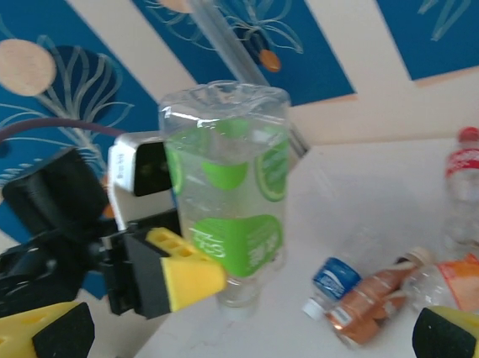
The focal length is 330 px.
Does a 10 centimeters opening suffice to grasp the lime-green label across its width?
yes

If you measured from the camera, would the blue-labelled bottle or the lime-green label be closer? Answer in a sentence.
The lime-green label is nearer the lens.

need distance the lime-green label at pixel (243, 244) to the blue-labelled bottle at pixel (332, 282)
Answer in a sentence.
They're about 31.8 centimeters apart.

